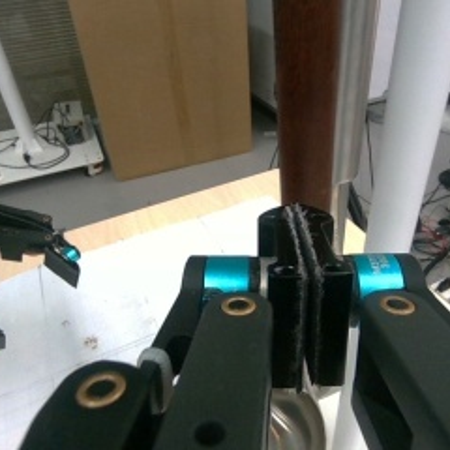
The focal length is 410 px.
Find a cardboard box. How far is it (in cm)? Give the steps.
Pixel: (162, 47)
Opposite edges: (93, 90), (248, 82)
Apparent size = sqrt((248 - 93)^2 + (90 - 82)^2) = 155 px
Actual size ≈ 72.2 cm
Depth = focal length * actual size / apparent size = 410 * 72.2 / 155 = 191.0 cm
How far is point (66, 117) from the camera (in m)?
2.21
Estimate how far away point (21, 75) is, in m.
2.19
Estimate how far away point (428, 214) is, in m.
1.74
